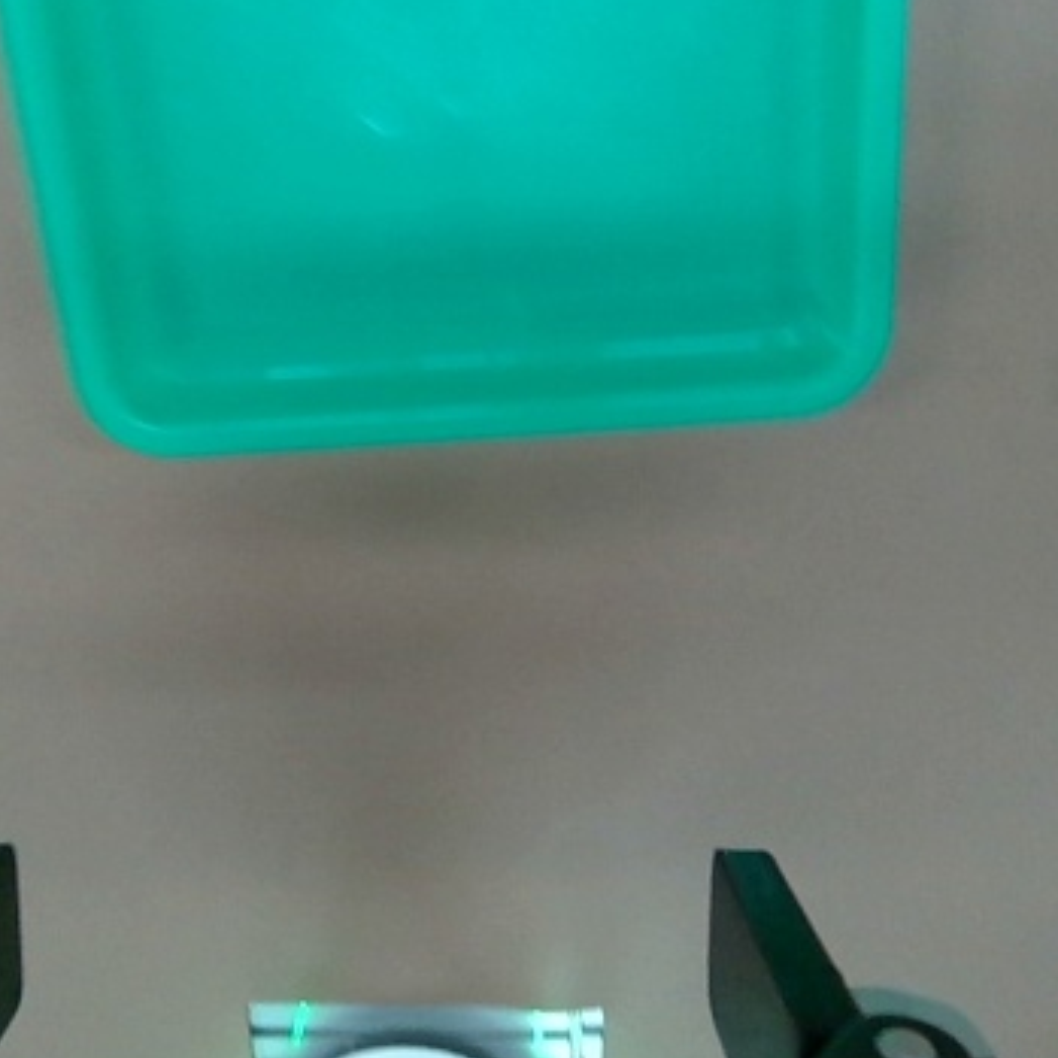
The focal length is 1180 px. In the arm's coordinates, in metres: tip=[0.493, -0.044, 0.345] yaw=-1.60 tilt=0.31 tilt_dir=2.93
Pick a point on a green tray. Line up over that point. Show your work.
Green tray: at (456, 46)
Where the gripper would land: (465, 258)
Gap right in the image ≈ -0.002 m
Gap up in the image ≈ 0.085 m
Image right, in the arm's axes = (cos(yaw), sin(yaw)) = (cos(-1.60), sin(-1.60)) = (-0.029, -1.000)
Image up, in the arm's axes = (-sin(yaw), cos(yaw)) = (1.000, -0.029)
Move = gap right * image right + gap up * image up = -0.002 * (-0.029, -1.000) + 0.085 * (1.000, -0.029) = (0.085, 0.000) m
Target = tip + move = (0.493, -0.044) + (0.085, 0.000) = (0.578, -0.044) m
Distance to move = sqrt(0.085^2 + 0.000^2) = 0.085 m
Lined up before moving (within 0.02 m)? 0.085 >= 0.02, so no
